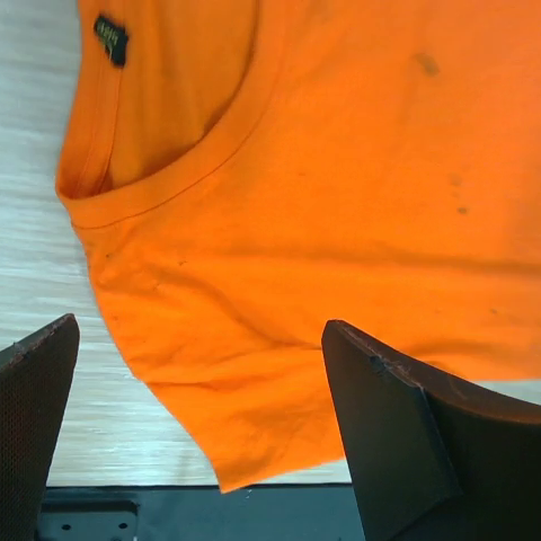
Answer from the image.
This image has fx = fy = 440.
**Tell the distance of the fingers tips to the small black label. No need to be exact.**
Distance from the claw tips to the small black label is estimated at 14 centimetres.

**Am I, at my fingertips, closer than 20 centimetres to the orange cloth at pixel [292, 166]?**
yes

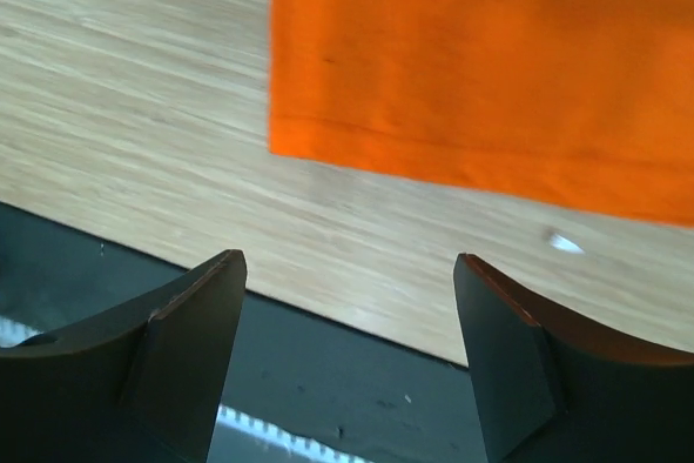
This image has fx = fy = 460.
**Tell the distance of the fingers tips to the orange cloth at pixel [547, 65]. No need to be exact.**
Distance from the claw tips to the orange cloth is estimated at 12 centimetres.

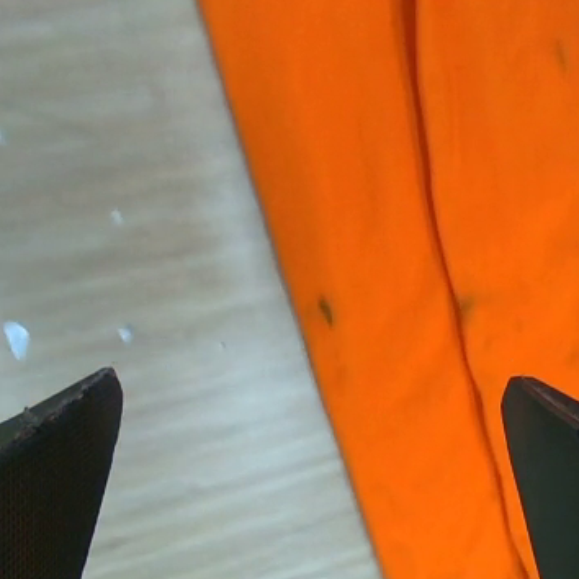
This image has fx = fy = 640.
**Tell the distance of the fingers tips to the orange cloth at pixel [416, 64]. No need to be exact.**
Distance from the claw tips to the orange cloth is estimated at 21 centimetres.

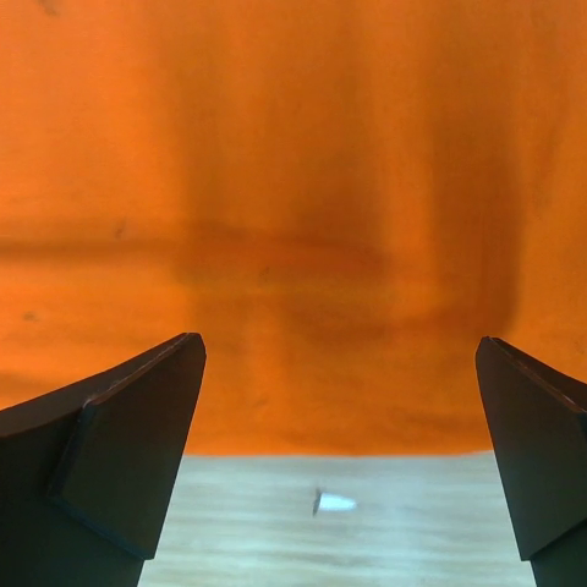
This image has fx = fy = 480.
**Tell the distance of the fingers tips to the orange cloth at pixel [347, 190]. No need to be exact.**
Distance from the claw tips to the orange cloth is estimated at 5 centimetres.

